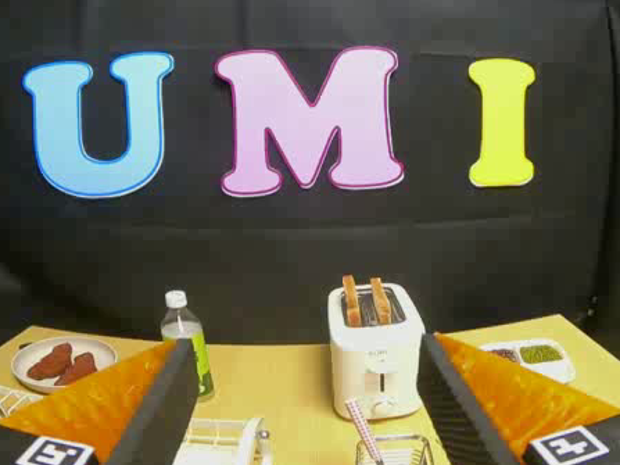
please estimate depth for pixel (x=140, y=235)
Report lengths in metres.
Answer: 0.852
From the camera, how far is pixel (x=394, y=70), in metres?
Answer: 0.803
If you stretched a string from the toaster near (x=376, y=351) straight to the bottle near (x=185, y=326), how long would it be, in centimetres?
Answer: 26.3
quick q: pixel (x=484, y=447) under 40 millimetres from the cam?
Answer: no
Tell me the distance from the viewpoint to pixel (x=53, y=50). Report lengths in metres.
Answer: 0.745
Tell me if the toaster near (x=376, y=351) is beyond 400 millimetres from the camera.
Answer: yes
